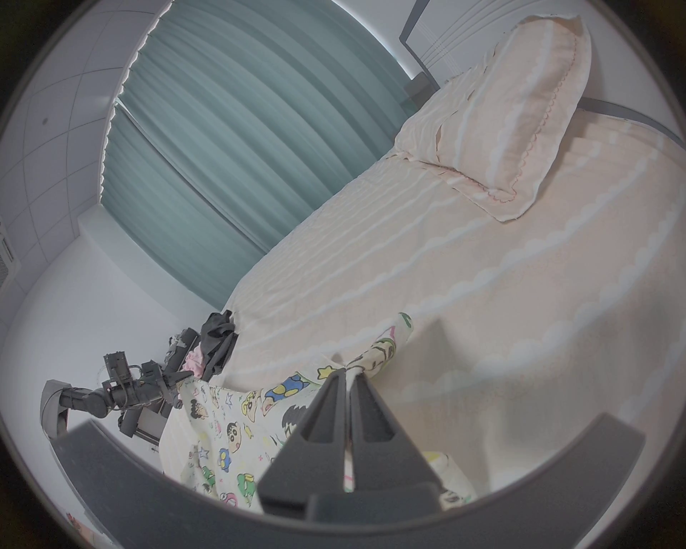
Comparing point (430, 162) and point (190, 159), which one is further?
point (190, 159)

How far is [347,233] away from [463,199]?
0.275 m

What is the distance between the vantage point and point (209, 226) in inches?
59.54

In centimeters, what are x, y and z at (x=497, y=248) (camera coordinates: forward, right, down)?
(15.1, 15.5, -2.6)

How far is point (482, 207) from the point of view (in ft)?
0.629

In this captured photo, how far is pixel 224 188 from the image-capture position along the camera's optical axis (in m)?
1.294

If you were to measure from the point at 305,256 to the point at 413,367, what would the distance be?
0.485 m

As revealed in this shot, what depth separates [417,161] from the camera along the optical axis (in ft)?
1.431

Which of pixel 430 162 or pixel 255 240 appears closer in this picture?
pixel 430 162

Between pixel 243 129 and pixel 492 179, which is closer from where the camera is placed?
pixel 492 179

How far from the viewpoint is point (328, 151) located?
1.109 meters

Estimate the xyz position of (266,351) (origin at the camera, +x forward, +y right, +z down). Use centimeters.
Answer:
(34.5, -15.6, 15.6)

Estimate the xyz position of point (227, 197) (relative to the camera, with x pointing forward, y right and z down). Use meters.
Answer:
(1.344, -0.974, -0.649)

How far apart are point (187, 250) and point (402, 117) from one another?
7.847ft

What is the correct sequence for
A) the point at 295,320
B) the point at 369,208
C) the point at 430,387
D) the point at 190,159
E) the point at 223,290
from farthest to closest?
the point at 223,290 → the point at 190,159 → the point at 369,208 → the point at 295,320 → the point at 430,387

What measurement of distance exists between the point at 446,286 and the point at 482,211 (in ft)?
0.389

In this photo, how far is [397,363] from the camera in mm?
155

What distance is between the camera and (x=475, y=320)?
0.130 meters

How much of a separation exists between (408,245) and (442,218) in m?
0.061

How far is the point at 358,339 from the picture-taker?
0.208 m

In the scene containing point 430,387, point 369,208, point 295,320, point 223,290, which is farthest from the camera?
point 223,290

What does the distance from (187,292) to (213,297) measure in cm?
45.1

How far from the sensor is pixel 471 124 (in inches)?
7.21
